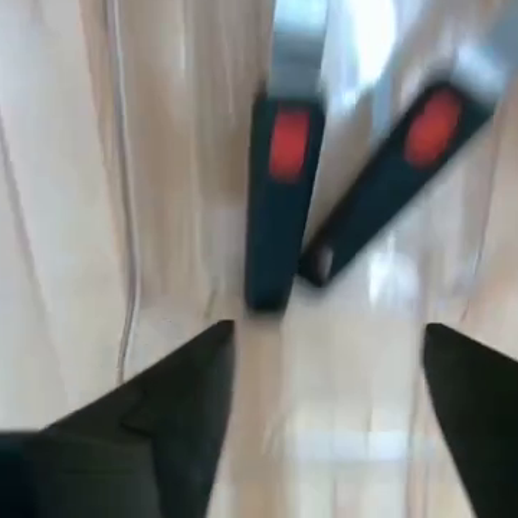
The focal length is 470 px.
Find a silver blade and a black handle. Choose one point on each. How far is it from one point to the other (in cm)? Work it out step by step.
Silver blade: at (297, 51), depth ≈ 15.4 cm
Black handle: at (448, 115), depth ≈ 15.8 cm
Difference in the image plane ≈ 5.5 cm
Depth difference = 15.8 - 15.4 = 0.4 cm
Distance = sqrt(difference in the image plane^2 + depth difference^2) = sqrt(5.5^2 + 0.4^2) = 5.5 cm
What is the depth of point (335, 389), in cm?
26.8
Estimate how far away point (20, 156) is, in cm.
22.0
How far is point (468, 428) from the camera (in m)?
0.085
